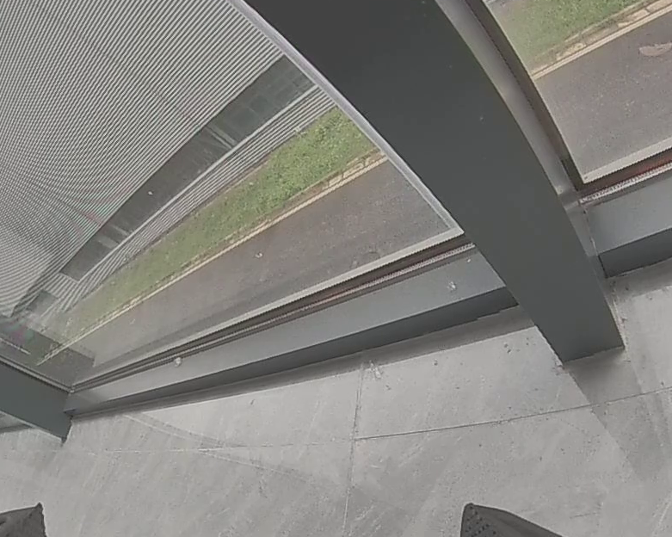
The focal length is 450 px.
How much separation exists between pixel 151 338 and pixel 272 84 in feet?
2.119

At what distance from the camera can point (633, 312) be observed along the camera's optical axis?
0.414m

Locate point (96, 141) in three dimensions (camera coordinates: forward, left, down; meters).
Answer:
(0.455, 0.269, -0.150)

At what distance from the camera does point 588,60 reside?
13.71 inches

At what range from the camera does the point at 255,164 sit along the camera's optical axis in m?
0.481

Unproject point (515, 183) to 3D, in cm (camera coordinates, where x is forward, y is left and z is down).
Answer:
(26.5, -10.9, -5.1)

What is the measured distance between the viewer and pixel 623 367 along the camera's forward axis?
39.6 centimetres

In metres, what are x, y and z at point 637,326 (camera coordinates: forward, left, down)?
(0.406, -0.298, 0.053)

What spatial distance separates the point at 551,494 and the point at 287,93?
1.464ft

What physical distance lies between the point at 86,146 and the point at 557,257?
0.492 m

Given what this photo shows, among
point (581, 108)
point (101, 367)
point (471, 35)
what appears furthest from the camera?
point (101, 367)

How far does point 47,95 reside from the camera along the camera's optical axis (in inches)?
15.74

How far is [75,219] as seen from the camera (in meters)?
0.572

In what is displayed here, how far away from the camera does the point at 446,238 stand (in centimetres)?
55.6

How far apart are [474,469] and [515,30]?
1.338ft

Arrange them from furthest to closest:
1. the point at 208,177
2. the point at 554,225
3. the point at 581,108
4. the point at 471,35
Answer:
the point at 208,177
the point at 581,108
the point at 554,225
the point at 471,35

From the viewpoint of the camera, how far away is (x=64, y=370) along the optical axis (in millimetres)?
1085

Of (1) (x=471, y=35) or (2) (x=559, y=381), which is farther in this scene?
(2) (x=559, y=381)

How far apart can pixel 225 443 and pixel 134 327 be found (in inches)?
12.16

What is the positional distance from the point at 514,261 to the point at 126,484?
91.4 centimetres

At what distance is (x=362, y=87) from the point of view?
0.221 meters

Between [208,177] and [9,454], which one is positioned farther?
[9,454]

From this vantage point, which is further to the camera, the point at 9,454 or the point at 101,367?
the point at 9,454
